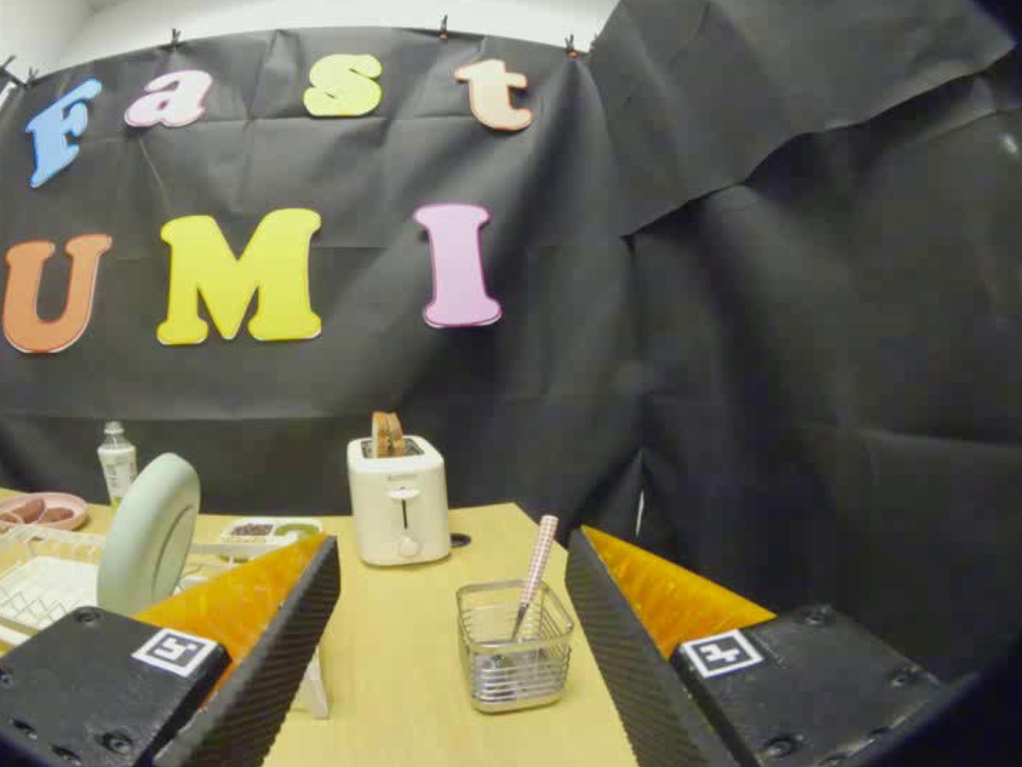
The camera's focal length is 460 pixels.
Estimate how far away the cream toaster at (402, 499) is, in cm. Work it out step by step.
Real size ~ 11.8 cm
Edges: (351, 504), (444, 496)
Size in the image = sqrt((444 - 351)**2 + (504 - 496)**2) = 93 px
Distance from the camera = focal length * real size / size in the image = 460 * 11.8 / 93 = 58.4 cm
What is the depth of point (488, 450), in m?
0.975
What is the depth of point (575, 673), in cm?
29.6
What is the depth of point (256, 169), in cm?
86.0
